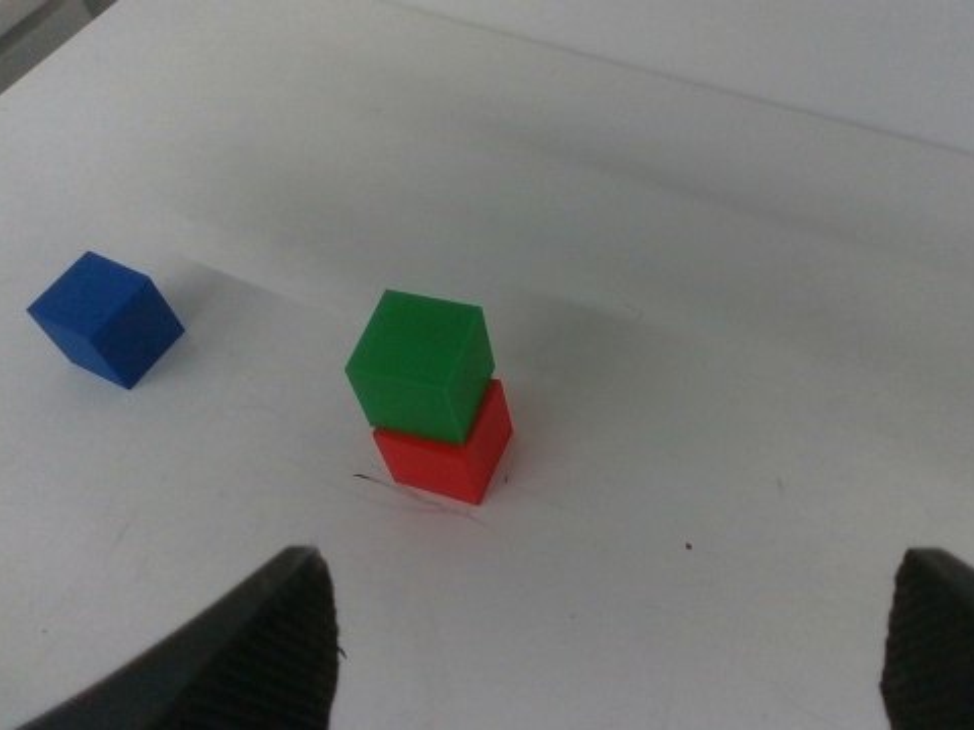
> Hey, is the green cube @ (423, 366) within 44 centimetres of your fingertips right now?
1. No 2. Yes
2
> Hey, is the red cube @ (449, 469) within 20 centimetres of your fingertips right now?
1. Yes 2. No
2
